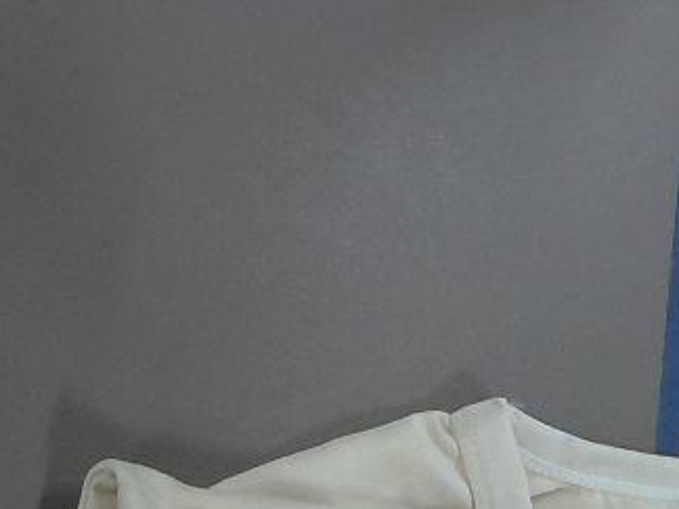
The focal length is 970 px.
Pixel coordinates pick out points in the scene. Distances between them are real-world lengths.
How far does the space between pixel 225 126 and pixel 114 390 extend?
3.32 inches

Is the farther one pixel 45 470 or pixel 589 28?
pixel 589 28

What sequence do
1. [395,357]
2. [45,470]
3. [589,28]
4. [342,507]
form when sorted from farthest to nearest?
[589,28], [395,357], [342,507], [45,470]

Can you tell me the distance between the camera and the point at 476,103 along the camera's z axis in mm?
329

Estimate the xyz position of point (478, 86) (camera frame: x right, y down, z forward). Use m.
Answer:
(0.047, -0.057, 0.331)

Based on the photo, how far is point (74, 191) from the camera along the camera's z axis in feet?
0.87

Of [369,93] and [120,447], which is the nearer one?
[120,447]

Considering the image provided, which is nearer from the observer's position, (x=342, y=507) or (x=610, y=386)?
(x=342, y=507)

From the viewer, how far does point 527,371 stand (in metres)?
0.32

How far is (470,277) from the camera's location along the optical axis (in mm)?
316

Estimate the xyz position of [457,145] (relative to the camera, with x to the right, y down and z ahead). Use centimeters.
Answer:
(3.9, -3.6, 32.3)

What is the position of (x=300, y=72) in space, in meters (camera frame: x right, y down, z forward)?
(-0.012, -0.057, 0.303)

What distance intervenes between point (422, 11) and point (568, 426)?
0.14 meters

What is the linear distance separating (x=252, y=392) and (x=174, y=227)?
52 millimetres

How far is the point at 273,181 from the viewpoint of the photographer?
29.3cm

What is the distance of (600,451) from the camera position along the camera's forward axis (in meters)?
0.32

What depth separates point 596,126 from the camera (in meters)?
0.35

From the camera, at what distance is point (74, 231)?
0.26m

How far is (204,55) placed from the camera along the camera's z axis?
0.952 feet

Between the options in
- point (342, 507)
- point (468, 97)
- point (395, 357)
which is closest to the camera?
point (342, 507)

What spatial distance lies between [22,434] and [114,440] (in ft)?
0.08

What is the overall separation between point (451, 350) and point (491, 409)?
0.070 ft

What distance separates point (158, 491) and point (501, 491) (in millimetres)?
105
